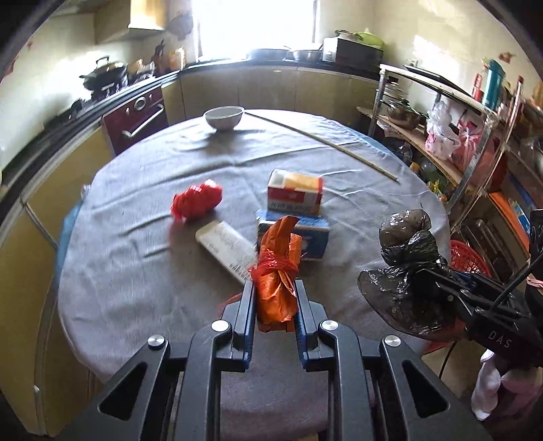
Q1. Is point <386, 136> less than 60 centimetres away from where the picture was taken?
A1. no

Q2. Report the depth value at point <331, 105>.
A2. 135.6 centimetres

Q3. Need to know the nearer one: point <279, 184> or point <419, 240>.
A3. point <419, 240>

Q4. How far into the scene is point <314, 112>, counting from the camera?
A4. 140.6 centimetres

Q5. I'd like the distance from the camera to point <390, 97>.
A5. 98.4 centimetres

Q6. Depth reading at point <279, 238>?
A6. 12.5 centimetres

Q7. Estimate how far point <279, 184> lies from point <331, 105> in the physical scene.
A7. 147.7 centimetres

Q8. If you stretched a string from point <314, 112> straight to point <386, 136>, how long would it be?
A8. 62.0 centimetres

